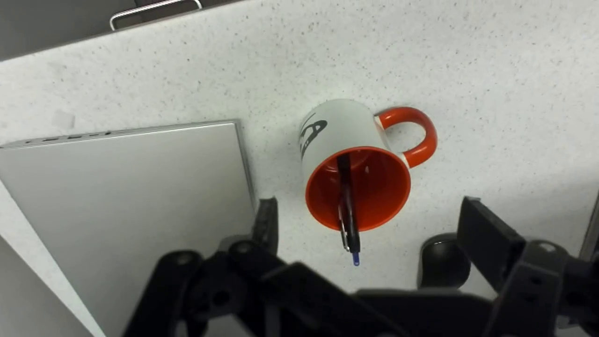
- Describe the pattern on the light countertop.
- Small grey speckles
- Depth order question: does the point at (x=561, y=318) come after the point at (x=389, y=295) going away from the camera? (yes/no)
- yes
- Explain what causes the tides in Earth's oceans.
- Tides are caused mainly by the gravitational pull of the Moon, with a smaller effect from the Sun.
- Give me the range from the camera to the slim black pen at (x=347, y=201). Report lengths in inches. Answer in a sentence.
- The slim black pen at (x=347, y=201) sits 11.7 inches from the camera.
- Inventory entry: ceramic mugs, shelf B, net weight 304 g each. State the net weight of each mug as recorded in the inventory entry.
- Each mug has a recorded net weight of 304 g.
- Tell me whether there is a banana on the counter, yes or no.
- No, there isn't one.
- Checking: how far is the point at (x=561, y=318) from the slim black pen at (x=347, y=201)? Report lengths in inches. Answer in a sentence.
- The 3D distance between the point at (x=561, y=318) and the slim black pen at (x=347, y=201) comes to 19.1 inches.
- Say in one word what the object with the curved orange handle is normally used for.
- Drinking
